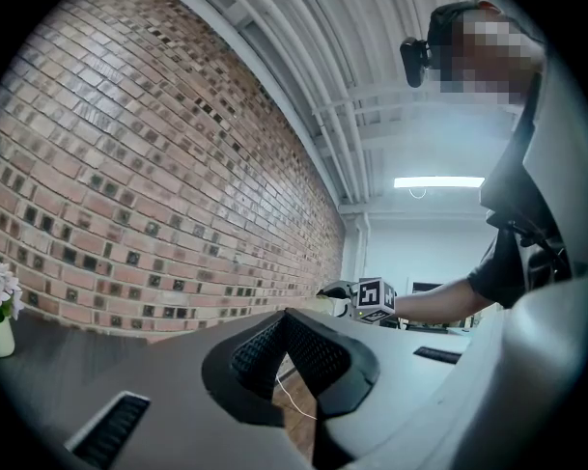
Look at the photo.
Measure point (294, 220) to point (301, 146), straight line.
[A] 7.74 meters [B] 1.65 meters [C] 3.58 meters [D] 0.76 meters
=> D
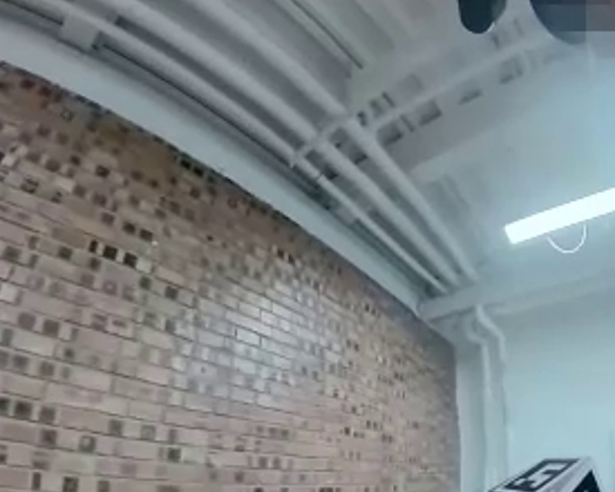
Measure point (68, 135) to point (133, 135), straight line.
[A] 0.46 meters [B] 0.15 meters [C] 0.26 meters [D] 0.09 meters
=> C
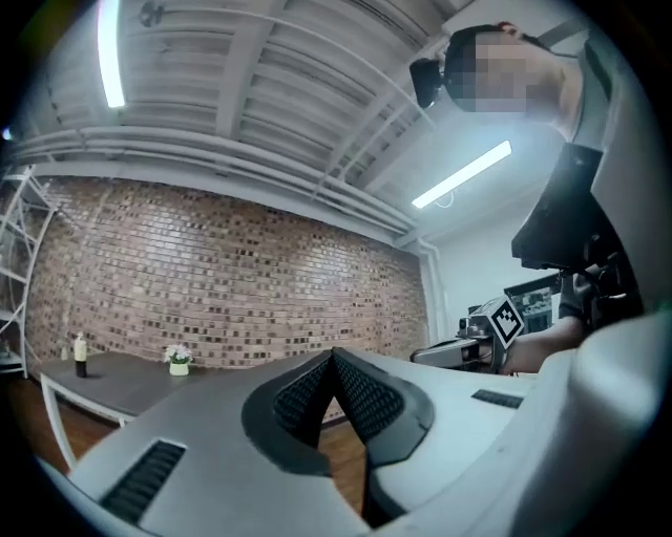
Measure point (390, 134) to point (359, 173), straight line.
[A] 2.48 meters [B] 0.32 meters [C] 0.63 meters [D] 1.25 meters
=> C
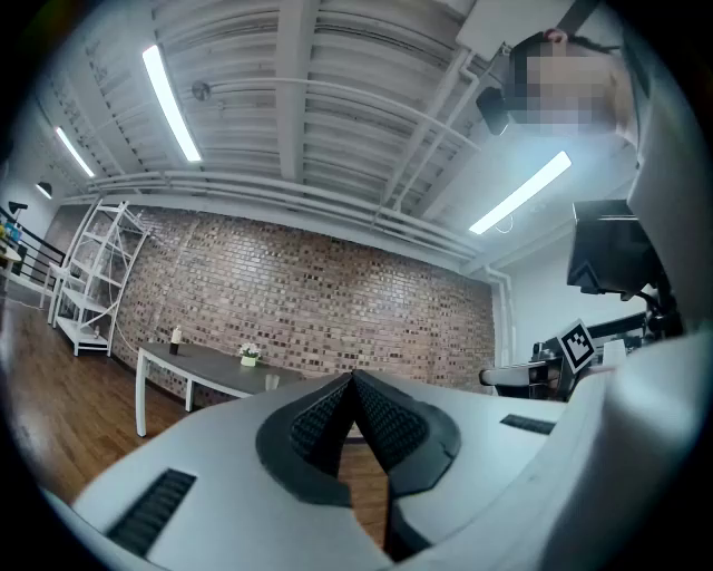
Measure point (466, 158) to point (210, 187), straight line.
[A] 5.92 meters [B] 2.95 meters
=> B
